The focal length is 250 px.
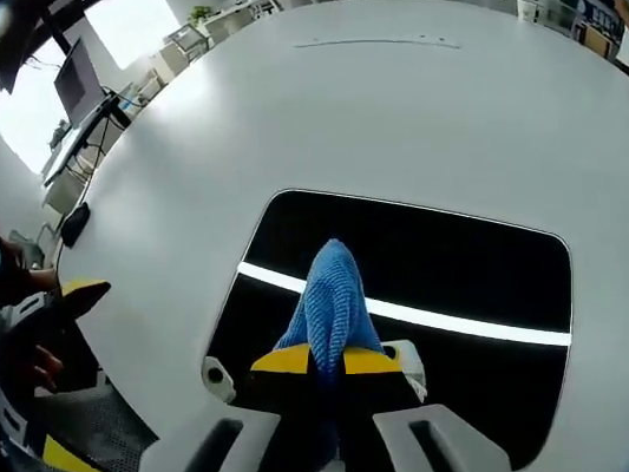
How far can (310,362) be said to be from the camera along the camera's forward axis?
0.087 meters

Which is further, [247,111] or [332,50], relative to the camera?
[332,50]

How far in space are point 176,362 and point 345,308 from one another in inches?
5.77

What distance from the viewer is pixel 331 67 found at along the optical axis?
29.4 cm

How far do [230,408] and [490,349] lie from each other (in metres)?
0.130

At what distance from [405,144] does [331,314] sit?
6.20 inches

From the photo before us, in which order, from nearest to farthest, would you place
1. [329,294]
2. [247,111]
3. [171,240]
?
[329,294]
[171,240]
[247,111]

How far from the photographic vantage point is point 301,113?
0.812 feet

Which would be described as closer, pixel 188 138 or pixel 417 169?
pixel 417 169

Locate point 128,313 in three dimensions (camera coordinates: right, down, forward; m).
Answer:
(-0.185, 0.077, 0.187)

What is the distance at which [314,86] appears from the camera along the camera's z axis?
274 mm

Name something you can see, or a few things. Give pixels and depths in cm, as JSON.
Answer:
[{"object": "blue cleaning cloth", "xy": [328, 297], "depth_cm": 10.1}]

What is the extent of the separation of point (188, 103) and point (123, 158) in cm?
17.7

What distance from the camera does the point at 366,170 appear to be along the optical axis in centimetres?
18.5

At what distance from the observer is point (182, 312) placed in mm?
170

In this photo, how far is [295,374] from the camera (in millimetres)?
77

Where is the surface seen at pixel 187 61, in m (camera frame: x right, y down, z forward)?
(-1.724, -2.371, 2.425)

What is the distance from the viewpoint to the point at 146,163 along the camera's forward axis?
315 millimetres
